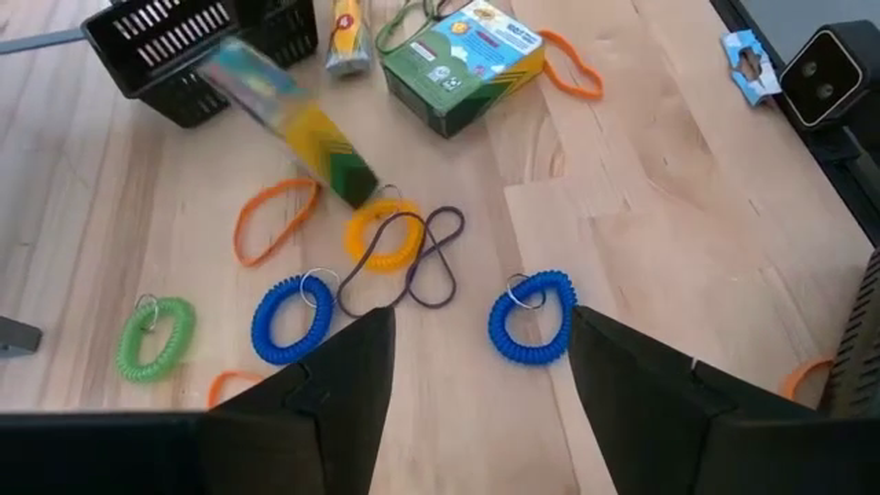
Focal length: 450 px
Should the end effector go left or right so it's aligned with the green coil at pixel <175, 308>?

left

How far is the green coil at pixel <175, 308> in front of your fingers, counting only the direction they point? Round it.

15 centimetres

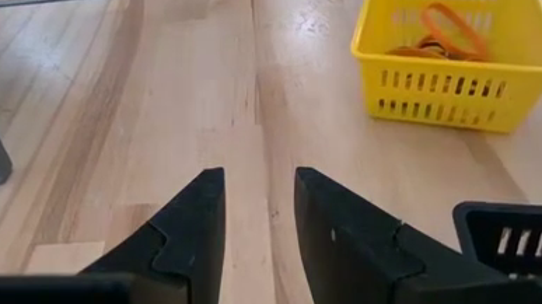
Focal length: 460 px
Should the end effector go left or right so it's aligned with the yellow tray at pixel <430, 91>?

right

How far is the yellow tray at pixel <430, 91> in front of your fingers, counting only the direction they point? Round it.

17 centimetres

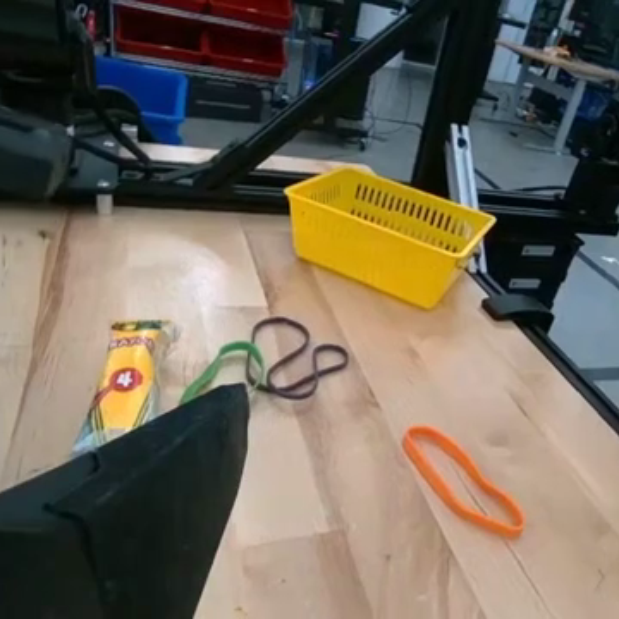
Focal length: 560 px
Should the end effector go left or right so it's aligned with the small yellow packet at pixel <128, 396>?

left

How far is the small yellow packet at pixel <128, 396> in front of your fingers, counting only the direction they point? Round it.

13 centimetres

